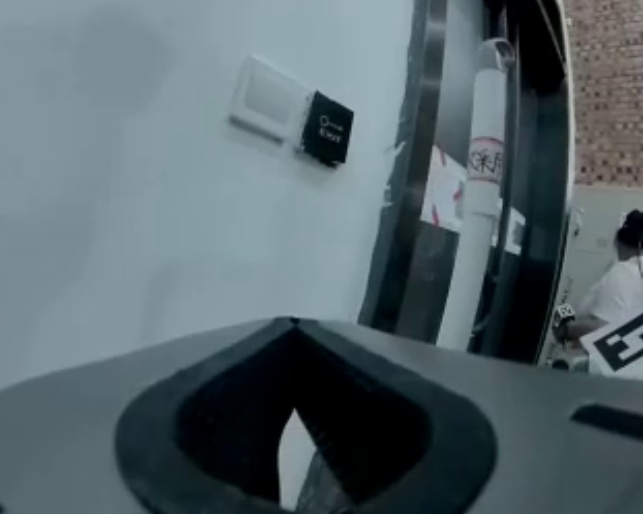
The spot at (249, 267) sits 38.4 cm from the camera.
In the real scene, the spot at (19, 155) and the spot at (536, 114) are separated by 279.8 cm, point to point.
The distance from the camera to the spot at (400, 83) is 50.2 cm.
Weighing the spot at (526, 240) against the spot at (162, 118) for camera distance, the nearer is the spot at (162, 118).
